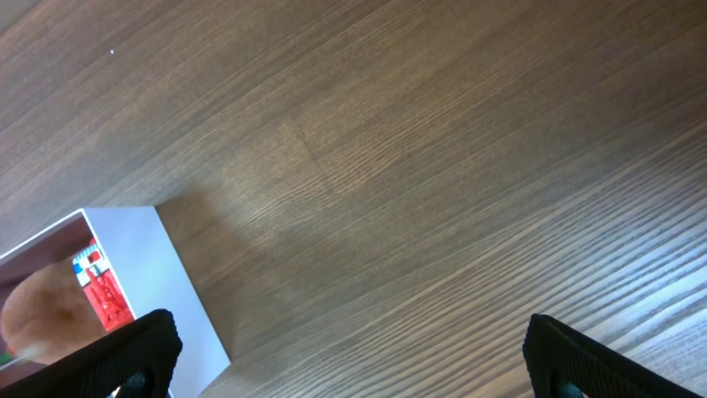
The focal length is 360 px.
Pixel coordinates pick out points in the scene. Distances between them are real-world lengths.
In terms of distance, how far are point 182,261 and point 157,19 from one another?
0.872 feet

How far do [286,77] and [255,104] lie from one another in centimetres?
4.2

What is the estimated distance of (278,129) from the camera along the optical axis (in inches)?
14.56

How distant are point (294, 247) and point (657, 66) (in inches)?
14.93

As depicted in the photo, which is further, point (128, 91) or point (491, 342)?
point (128, 91)

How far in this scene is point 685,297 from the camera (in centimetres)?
31.9

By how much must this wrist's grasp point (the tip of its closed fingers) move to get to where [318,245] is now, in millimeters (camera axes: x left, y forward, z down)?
(32, 269, 14)

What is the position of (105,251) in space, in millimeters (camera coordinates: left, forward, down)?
(205, 297, 45)

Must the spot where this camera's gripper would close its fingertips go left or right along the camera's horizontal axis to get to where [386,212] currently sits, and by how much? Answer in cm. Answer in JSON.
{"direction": "right", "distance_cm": 3.6}

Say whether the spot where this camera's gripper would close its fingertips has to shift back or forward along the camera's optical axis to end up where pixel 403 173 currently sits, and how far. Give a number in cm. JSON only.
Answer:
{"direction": "forward", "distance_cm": 25.8}

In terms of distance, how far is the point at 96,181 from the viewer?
0.398m

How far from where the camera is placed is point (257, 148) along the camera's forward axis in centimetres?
37.3

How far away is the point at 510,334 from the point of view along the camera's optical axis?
33.8 cm

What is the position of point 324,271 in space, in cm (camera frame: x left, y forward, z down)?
(2.6, 36.2, 7.4)

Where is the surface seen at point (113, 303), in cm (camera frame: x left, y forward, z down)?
(21.1, 31.6, 9.4)

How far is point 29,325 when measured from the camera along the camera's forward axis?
1.044 feet

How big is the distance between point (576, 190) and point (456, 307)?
15.6 cm

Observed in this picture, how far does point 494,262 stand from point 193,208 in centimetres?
31.1

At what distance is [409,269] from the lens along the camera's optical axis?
35.1 cm

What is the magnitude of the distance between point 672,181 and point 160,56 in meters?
0.521

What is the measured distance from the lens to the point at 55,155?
0.406 m

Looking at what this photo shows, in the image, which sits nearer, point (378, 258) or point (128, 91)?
point (378, 258)

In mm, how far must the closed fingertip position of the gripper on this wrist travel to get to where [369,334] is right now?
281

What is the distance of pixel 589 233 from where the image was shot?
32.9 centimetres

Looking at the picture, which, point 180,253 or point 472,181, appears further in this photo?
point 180,253
